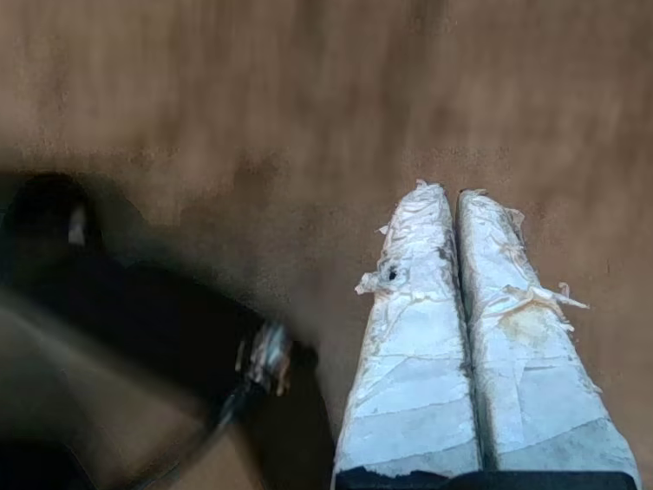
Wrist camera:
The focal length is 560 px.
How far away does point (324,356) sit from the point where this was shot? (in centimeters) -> 59.7 cm
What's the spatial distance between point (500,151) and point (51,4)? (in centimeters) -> 39.9 cm
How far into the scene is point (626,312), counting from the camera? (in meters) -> 0.524 m
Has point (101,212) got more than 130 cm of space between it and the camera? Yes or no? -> no
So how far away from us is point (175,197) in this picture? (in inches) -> 21.6 in
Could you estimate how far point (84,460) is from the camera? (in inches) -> 14.3 in
